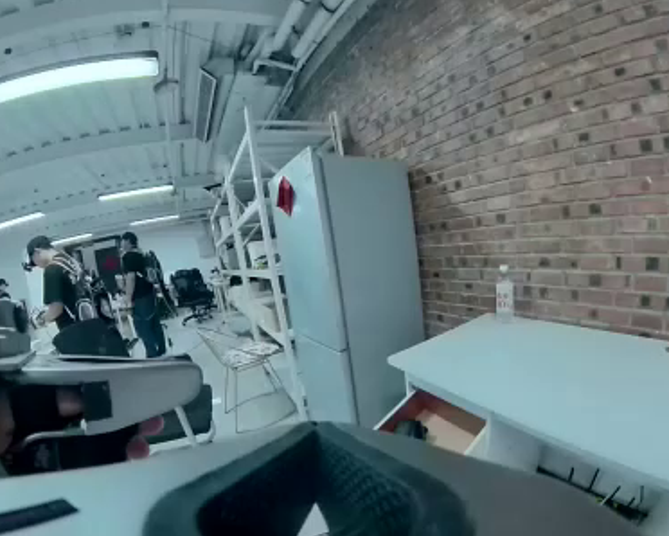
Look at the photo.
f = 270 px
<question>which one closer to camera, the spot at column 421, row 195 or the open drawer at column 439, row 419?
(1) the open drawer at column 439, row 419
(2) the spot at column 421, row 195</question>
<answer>(1)</answer>
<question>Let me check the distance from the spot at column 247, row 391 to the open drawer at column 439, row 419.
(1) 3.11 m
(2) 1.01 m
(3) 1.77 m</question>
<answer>(3)</answer>
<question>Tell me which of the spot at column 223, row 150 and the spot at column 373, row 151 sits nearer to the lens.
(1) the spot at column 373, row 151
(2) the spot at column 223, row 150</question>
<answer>(1)</answer>
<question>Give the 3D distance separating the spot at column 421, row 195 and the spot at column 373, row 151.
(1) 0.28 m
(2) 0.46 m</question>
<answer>(2)</answer>
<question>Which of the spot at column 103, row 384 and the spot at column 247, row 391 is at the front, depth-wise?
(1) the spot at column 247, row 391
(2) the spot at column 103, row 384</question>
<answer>(2)</answer>
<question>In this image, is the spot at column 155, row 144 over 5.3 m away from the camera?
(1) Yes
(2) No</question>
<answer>(2)</answer>
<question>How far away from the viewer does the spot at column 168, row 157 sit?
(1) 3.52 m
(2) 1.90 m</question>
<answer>(1)</answer>
